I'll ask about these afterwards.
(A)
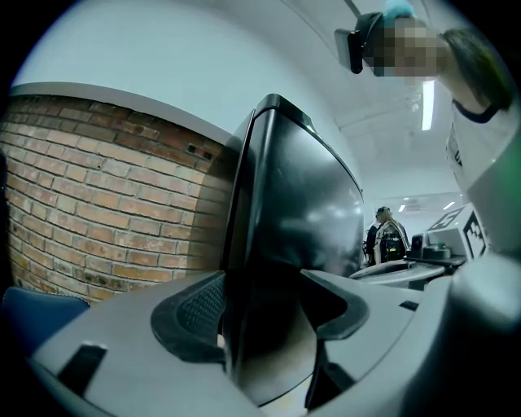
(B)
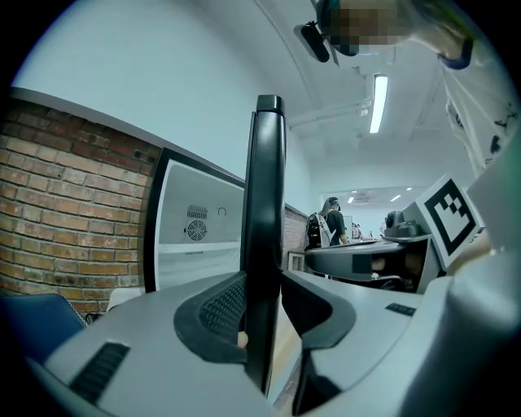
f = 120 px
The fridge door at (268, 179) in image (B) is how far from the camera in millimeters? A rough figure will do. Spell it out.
One hundred eight millimetres.
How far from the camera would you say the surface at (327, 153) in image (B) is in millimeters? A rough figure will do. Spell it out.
Two thousand seven hundred sixty-seven millimetres.
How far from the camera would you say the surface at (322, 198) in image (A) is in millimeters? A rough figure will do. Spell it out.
One hundred fifteen millimetres.
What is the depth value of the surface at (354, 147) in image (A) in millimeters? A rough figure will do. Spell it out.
Two thousand eighty-one millimetres.
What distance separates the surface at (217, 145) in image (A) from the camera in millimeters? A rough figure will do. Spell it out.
Five hundred thirty-nine millimetres.
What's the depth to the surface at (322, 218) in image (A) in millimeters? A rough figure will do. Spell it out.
One hundred fourteen millimetres.
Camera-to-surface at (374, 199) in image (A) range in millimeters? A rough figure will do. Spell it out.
Two thousand two hundred sixteen millimetres.
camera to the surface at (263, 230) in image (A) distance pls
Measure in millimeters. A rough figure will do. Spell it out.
Eighty-seven millimetres.
